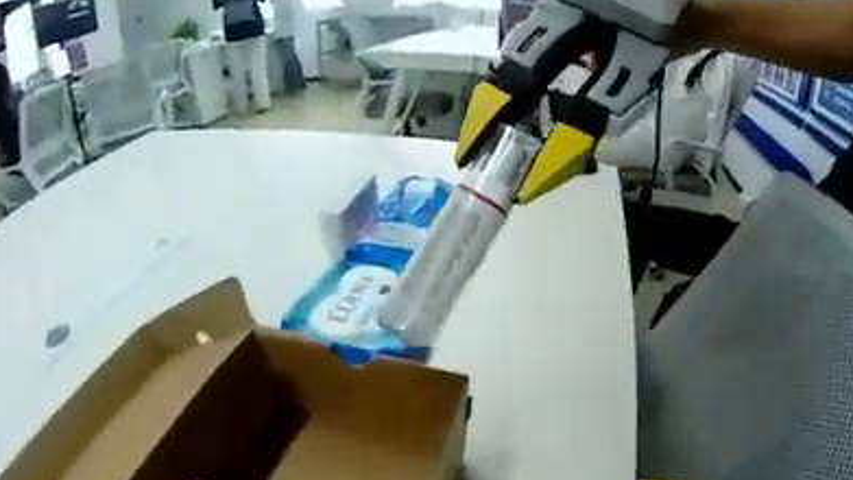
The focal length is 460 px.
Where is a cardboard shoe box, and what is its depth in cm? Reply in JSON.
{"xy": [332, 459], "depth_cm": 31.5}
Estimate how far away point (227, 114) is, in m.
4.012
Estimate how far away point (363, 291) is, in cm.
42.7
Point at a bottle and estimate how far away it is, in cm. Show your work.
Location: (459, 241)
Opposite edges: (402, 333), (523, 133)
Apparent size = √((523 - 402)² + (333 - 133)²) = 234 px
Real size ≈ 11.8 cm
Distance = focal length · real size / apparent size = 460 · 11.8 / 234 = 23.2 cm
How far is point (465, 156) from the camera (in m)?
0.232
